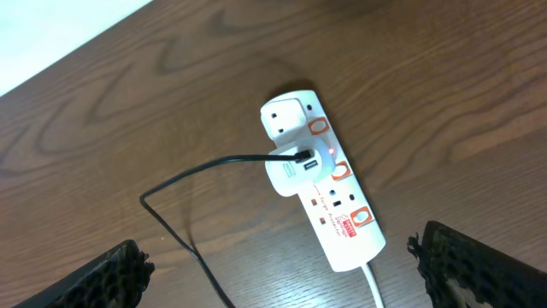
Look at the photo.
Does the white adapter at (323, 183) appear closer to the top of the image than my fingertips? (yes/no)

Yes.

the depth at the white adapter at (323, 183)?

About 306 mm.

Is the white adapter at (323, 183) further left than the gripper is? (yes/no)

No.

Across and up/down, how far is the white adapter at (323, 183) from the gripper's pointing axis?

Right by 56 mm and down by 87 mm.

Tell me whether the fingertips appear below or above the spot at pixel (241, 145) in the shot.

Below.

